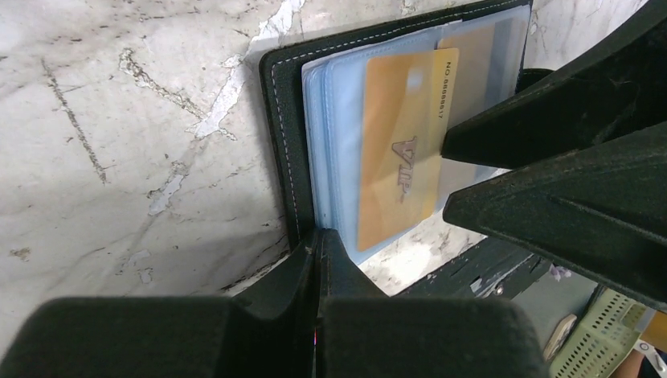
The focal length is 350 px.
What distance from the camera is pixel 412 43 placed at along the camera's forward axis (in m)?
0.132

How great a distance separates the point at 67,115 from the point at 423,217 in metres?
0.153

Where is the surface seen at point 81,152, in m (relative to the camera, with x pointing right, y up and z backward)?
(-0.065, 0.009, -0.090)

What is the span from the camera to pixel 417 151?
159mm

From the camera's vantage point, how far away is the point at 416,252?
0.216 m

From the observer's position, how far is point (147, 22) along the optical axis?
0.088 m

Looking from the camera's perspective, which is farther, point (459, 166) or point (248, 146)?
point (459, 166)

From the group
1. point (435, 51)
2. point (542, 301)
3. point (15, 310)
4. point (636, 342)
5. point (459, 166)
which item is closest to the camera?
point (15, 310)

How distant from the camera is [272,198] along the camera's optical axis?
0.133m

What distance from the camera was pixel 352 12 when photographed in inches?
4.78

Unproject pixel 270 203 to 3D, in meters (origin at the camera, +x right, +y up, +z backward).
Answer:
(-0.024, -0.006, -0.133)

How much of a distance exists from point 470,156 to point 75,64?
0.507 feet

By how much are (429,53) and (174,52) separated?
94 millimetres

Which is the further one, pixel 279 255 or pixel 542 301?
pixel 542 301

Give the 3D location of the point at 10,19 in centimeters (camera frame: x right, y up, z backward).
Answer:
(-6.8, 3.5, -7.4)

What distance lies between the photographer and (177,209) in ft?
0.368

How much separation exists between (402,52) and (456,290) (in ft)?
0.716

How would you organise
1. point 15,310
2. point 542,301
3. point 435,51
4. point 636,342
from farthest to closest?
point 636,342, point 542,301, point 435,51, point 15,310

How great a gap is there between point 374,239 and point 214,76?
0.100 meters

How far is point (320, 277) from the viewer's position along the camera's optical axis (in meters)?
0.094

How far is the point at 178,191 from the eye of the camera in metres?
0.110

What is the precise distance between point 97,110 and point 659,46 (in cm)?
18.5

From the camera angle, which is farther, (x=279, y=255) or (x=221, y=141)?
(x=279, y=255)
